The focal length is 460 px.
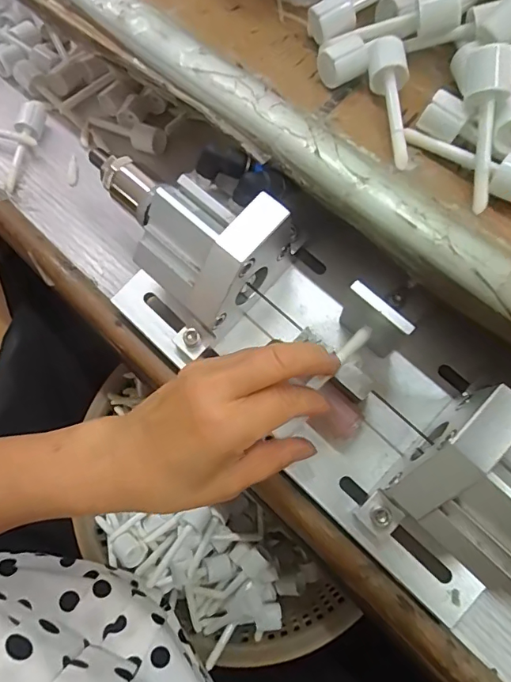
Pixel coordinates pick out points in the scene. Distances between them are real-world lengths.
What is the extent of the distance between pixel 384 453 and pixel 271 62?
0.24 m

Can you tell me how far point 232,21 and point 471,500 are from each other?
304 millimetres

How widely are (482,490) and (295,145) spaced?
0.19 meters

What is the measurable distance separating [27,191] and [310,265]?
23.7 centimetres

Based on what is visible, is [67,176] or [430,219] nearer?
[430,219]

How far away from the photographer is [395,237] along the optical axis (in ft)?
0.75

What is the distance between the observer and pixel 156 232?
26.4cm

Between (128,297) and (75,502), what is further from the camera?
(128,297)

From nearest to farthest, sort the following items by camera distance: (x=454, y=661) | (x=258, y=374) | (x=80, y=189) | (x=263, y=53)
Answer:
(x=258, y=374) → (x=454, y=661) → (x=263, y=53) → (x=80, y=189)

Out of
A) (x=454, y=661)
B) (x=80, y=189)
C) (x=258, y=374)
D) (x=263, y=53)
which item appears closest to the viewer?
(x=258, y=374)

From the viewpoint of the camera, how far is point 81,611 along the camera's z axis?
0.27m

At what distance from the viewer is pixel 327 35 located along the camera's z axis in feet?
0.89

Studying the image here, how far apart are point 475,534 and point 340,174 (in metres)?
0.19

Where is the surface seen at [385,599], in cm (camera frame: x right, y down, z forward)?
(7.2, 14.4, 25.7)

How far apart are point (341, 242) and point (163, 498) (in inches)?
7.49

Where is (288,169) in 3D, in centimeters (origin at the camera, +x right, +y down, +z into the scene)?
(1.8, -9.3, 24.9)

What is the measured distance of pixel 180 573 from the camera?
1.260 ft

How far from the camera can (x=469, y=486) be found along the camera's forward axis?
21.0 cm

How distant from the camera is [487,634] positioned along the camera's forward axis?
0.26 metres

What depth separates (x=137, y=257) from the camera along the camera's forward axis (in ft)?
0.90

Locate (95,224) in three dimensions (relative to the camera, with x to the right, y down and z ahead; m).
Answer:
(-0.124, -0.090, 0.357)

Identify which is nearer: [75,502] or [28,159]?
[75,502]

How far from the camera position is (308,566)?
0.47 m
